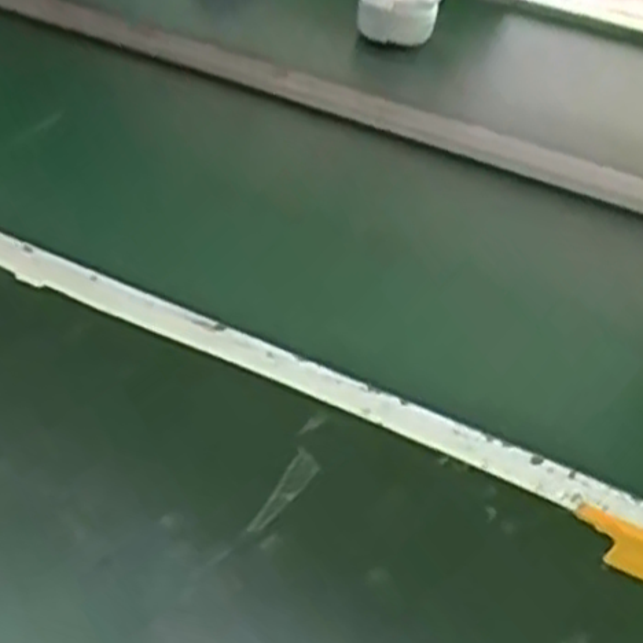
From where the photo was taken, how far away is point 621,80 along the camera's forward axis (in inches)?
48.77

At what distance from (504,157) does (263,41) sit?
34.3 centimetres

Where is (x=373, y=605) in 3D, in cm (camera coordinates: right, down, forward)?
(2.9, 15.7, 52.7)

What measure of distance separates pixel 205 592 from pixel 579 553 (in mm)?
217

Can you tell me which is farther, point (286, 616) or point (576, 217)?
point (576, 217)

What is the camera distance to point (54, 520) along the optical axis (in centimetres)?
54.8

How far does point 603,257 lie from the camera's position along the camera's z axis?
1.270 meters

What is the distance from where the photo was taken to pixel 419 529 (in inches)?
22.25

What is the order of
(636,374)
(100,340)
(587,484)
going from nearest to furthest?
(587,484), (100,340), (636,374)

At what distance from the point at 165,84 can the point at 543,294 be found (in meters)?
0.577

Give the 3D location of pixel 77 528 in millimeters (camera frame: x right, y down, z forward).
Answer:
(-139, 118, 543)

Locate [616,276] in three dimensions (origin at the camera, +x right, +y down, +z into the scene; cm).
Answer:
(38.6, -5.8, 127.5)

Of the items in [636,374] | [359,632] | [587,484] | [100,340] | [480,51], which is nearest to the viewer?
[359,632]

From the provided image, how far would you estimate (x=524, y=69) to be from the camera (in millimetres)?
1208

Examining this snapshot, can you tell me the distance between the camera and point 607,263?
1.272 m

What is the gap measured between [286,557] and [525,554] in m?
0.139

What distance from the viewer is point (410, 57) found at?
1156 mm

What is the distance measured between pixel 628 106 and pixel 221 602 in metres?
0.958

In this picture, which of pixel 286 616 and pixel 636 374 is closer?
pixel 286 616

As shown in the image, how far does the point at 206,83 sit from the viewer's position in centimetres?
104.2

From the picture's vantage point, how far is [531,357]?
1332 mm

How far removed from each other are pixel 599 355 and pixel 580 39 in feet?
1.342

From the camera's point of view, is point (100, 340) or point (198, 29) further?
point (198, 29)
